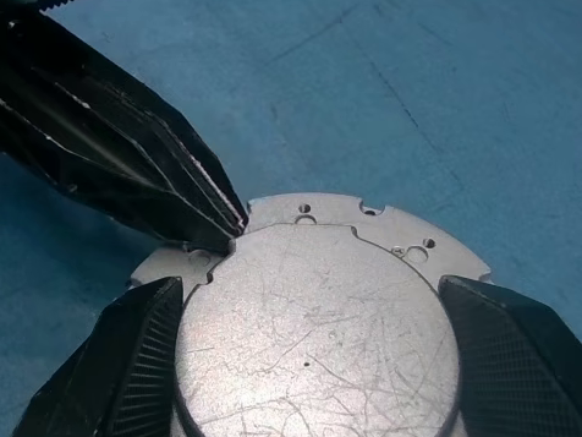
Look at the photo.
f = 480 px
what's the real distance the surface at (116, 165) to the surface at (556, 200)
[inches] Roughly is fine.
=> 6 in
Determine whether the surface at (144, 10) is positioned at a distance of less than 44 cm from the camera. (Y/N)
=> Y
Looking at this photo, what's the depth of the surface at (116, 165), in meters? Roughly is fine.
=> 0.10 m
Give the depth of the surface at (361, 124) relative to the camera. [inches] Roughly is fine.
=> 7 in
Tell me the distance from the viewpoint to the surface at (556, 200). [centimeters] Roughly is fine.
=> 17 cm
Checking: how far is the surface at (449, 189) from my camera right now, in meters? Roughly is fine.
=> 0.17 m
